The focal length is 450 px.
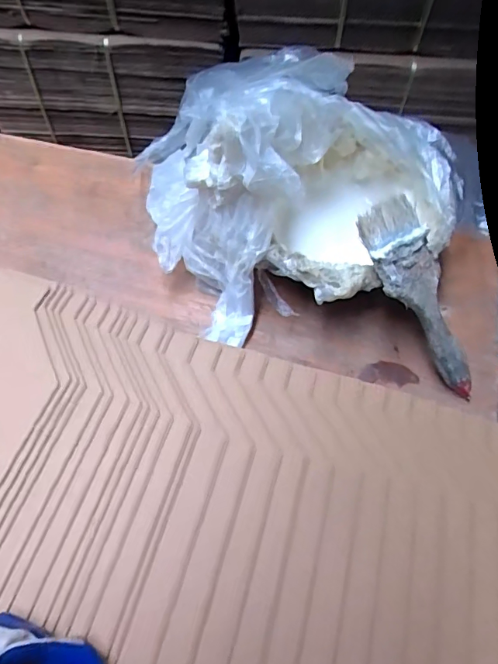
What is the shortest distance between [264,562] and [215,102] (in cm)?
34.9

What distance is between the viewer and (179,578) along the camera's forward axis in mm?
289

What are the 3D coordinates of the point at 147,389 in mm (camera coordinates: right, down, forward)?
(-77, 43, 343)

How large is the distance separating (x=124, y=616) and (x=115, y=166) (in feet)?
1.477

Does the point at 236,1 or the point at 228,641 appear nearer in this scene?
the point at 228,641

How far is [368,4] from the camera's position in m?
0.710

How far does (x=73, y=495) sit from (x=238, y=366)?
0.493ft

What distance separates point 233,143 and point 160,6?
620mm

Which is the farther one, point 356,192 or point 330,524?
point 356,192

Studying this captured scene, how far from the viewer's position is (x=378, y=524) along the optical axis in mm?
315

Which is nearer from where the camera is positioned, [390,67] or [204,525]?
[204,525]

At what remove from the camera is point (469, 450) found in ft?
1.146

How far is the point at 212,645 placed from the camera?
0.273 m

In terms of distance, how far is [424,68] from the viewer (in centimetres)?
79.7

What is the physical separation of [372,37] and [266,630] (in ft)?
2.797

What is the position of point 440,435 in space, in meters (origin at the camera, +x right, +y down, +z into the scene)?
(0.150, 0.081, 0.355)

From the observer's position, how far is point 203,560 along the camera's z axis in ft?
0.967

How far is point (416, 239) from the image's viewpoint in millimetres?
351

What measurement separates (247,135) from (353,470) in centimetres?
26.3

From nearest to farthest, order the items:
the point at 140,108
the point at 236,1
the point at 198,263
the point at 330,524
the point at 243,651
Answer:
the point at 243,651, the point at 330,524, the point at 198,263, the point at 236,1, the point at 140,108

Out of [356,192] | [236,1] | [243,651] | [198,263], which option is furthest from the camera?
[236,1]

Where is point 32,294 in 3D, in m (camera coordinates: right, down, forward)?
(-0.173, -0.030, 0.361)

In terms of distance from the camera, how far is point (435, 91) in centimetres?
82.0
